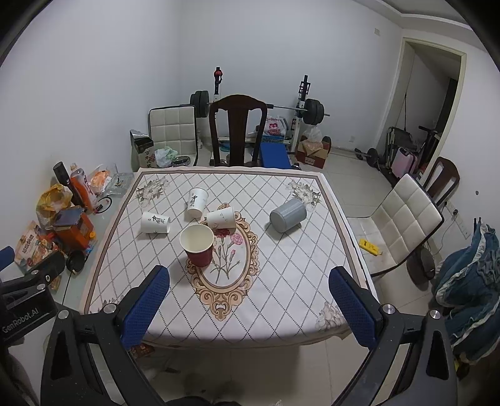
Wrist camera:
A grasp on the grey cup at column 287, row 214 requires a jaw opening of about 3 inches.
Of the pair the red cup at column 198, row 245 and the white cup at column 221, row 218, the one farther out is the white cup.
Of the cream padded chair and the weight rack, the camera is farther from the weight rack.
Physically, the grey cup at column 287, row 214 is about 5 inches in length.
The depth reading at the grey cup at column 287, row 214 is 23 inches.
